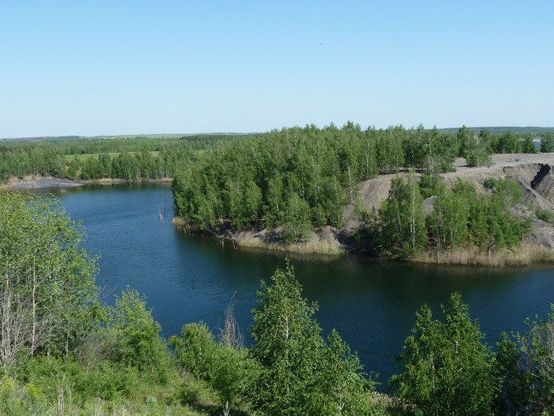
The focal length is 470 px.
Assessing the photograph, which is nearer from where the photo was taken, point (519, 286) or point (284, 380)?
point (284, 380)

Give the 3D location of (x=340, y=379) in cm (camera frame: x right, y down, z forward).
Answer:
(190, 512, 1399)

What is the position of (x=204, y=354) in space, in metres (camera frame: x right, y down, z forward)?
(-3.59, 7.25, 23.12)

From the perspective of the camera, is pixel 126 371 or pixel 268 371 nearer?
pixel 268 371

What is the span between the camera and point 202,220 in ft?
215

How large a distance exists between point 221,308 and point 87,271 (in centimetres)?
1731

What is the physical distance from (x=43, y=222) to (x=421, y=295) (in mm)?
30199

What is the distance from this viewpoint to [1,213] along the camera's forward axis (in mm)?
19287

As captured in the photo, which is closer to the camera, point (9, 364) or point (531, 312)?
point (9, 364)

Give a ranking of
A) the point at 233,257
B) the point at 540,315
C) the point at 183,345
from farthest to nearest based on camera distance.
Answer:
the point at 233,257
the point at 540,315
the point at 183,345

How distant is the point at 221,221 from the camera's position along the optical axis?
67.1m

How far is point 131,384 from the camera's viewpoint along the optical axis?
1780 cm

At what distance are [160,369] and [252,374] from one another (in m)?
7.11

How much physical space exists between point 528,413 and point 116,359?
1757cm

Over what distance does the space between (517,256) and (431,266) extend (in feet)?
27.7

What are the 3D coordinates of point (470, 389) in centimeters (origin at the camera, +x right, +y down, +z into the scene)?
(702, 661, 1713)

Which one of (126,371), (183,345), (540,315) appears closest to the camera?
(126,371)

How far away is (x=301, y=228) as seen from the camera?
56.3 m

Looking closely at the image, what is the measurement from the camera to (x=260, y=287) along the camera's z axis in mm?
41759

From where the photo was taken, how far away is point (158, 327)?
21.6 metres

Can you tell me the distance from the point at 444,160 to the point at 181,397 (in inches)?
2125

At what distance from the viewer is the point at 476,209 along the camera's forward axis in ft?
161

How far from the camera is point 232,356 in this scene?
68.7 feet
